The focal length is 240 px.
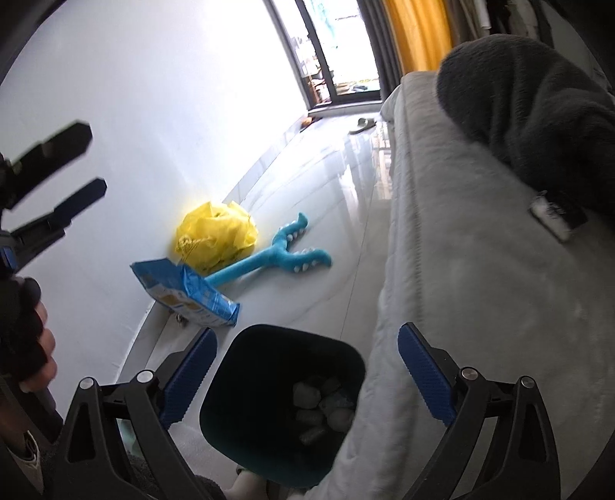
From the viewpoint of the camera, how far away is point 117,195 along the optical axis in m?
0.627

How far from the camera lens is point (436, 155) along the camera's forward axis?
0.260 metres

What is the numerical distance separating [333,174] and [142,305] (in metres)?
1.064

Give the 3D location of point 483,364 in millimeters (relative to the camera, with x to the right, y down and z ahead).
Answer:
(102, 60, 98)

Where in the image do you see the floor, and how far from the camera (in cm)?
[338, 215], 91.6 cm

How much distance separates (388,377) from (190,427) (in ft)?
2.328

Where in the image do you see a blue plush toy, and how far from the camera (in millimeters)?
(280,254), 808 millimeters

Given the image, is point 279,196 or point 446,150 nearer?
point 446,150

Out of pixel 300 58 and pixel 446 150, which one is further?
pixel 300 58

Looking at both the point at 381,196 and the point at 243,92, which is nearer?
the point at 381,196

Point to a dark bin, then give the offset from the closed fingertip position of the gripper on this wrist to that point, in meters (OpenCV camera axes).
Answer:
[238,389], offset (-0.123, 0.193, 0.234)

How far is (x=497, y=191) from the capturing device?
0.180 m

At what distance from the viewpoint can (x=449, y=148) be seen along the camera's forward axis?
258 millimetres

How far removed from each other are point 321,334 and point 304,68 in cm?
221.9

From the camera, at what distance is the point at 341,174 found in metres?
1.116

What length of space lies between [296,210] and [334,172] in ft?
1.021

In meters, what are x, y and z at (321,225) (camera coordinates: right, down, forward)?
(0.055, -0.134, 0.911)

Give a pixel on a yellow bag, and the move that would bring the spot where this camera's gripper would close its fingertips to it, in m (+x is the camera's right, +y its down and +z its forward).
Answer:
(216,235), offset (-0.344, -0.130, 0.726)

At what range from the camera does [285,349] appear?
1.334ft

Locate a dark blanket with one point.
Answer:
(527,112)

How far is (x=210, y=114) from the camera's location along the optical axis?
0.965 m

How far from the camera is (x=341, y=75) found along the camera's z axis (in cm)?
170.0

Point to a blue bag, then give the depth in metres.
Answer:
(184, 292), 0.553 metres
